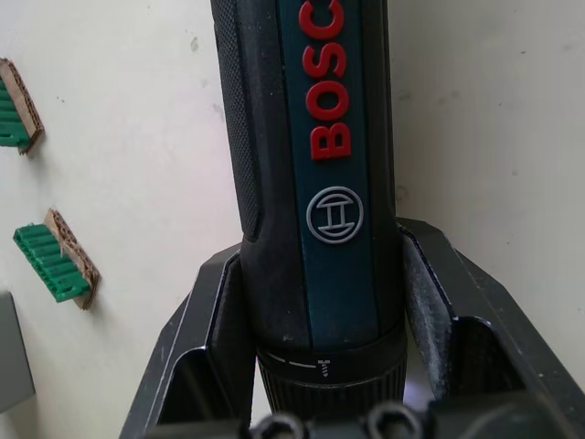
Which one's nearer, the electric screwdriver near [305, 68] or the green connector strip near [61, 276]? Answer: The electric screwdriver
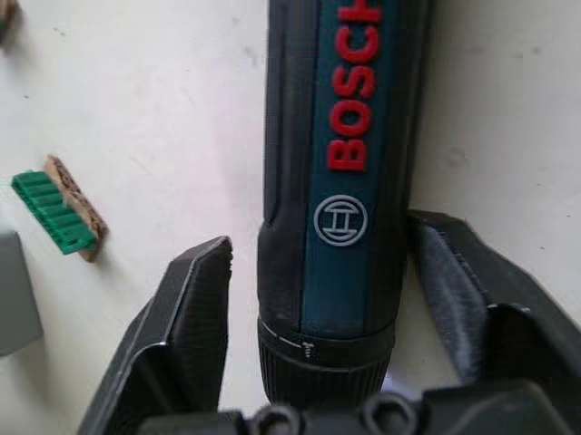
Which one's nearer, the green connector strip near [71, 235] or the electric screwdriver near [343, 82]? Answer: The electric screwdriver
